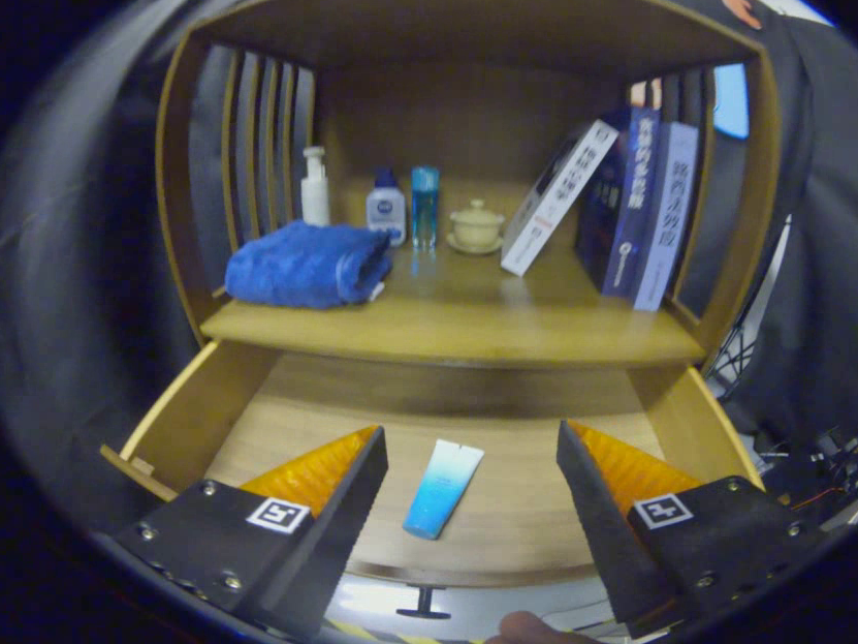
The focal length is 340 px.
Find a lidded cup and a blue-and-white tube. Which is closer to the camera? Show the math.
Lidded cup: pixel (476, 226), depth ≈ 45.4 cm
Blue-and-white tube: pixel (442, 488), depth ≈ 24.3 cm
Comparison: 24.3 < 45.4
Closer to the camera: blue-and-white tube
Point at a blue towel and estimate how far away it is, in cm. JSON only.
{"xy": [307, 266], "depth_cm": 29.2}
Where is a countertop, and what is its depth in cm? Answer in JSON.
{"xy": [470, 325], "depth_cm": 32.0}
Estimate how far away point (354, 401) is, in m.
0.335
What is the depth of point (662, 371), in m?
0.323
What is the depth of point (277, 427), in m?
0.285
